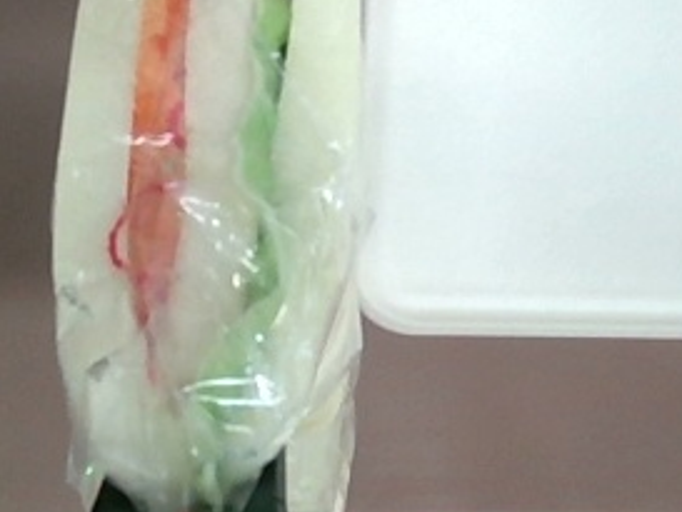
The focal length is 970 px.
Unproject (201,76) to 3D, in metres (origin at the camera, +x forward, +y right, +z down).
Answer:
(0.143, -0.021, -0.027)

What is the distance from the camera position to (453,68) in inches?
16.04

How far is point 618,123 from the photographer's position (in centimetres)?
42.2

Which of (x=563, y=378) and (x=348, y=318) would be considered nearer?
(x=348, y=318)

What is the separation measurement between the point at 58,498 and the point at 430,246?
0.23 meters

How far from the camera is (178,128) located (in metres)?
0.14

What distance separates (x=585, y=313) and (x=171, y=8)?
0.35 metres

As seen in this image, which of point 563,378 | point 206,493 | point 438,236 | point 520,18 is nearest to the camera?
point 206,493

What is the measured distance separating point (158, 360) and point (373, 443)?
0.37m

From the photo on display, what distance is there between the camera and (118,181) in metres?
0.14

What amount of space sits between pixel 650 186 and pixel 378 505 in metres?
0.21

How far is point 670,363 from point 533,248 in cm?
9.6

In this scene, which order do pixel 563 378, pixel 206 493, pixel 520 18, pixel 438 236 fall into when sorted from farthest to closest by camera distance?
pixel 563 378, pixel 438 236, pixel 520 18, pixel 206 493

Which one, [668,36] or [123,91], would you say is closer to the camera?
[123,91]

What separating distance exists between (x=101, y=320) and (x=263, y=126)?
0.04 m

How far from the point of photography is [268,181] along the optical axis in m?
0.14

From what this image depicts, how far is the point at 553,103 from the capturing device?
417 millimetres

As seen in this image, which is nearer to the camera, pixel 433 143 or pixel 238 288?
pixel 238 288

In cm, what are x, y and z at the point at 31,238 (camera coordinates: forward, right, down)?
(43.4, -13.9, -0.8)

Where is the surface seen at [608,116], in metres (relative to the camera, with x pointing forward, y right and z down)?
(0.421, 0.117, -0.061)

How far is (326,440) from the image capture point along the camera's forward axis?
0.14m

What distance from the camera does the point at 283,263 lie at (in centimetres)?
13.6

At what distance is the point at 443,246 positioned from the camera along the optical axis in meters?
0.44
